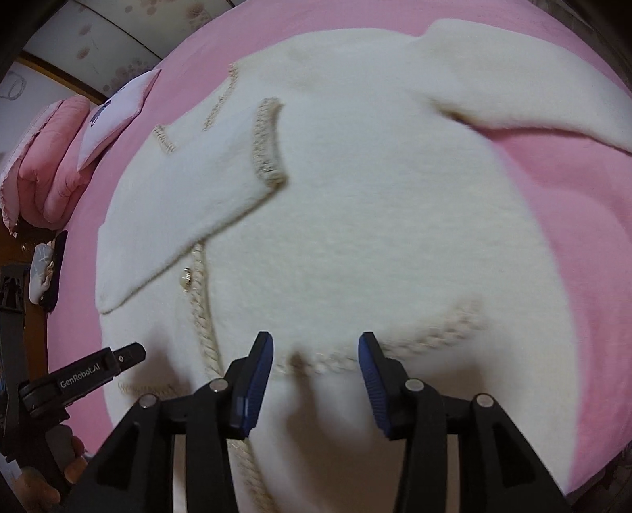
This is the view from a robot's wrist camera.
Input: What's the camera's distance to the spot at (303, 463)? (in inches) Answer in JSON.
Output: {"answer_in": 5.2}
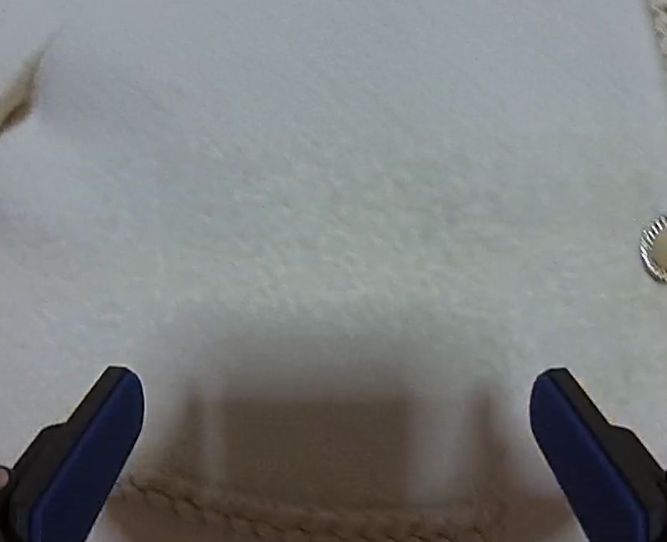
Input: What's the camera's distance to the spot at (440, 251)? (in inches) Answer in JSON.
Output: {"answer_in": 6.7}
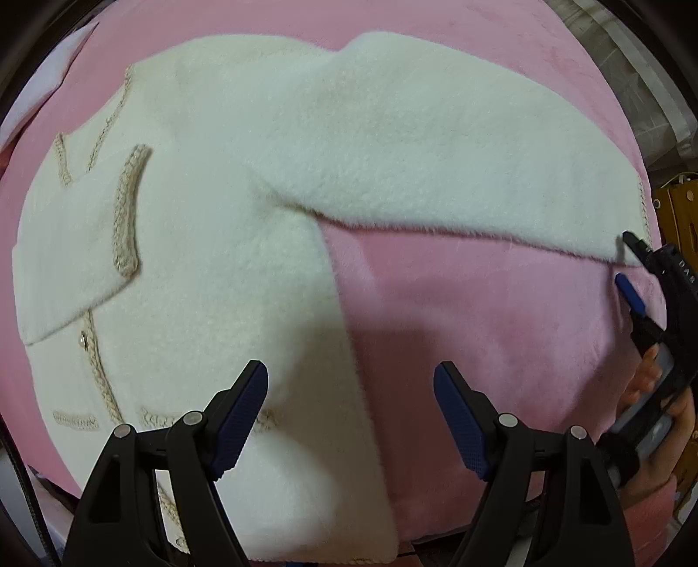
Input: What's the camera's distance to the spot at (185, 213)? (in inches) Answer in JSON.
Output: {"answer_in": 7.6}
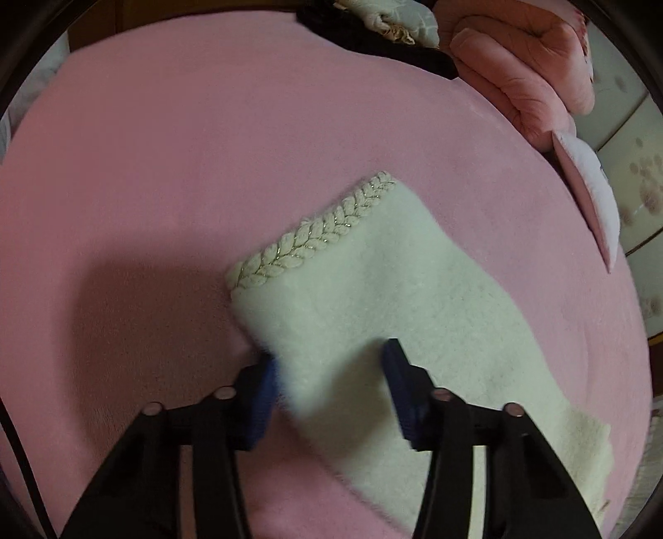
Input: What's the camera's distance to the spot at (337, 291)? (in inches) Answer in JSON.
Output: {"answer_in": 4.7}
